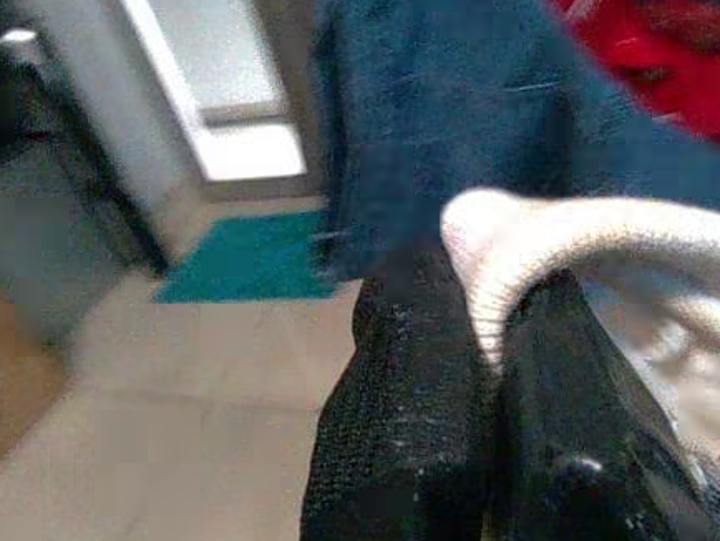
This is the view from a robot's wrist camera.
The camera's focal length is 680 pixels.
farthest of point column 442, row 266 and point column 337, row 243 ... point column 337, row 243
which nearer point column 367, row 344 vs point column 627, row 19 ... point column 367, row 344
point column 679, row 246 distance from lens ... 0.073 metres
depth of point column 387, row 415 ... 0.063 metres
